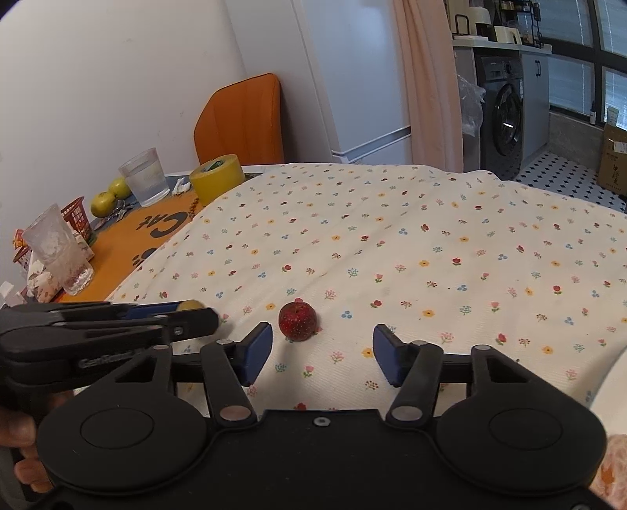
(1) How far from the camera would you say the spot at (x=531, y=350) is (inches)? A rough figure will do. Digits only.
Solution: 5
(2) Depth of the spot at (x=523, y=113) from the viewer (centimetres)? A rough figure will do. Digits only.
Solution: 134
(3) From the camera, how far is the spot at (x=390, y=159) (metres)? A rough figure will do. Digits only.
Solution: 0.97
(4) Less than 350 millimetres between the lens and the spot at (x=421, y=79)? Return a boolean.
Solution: False
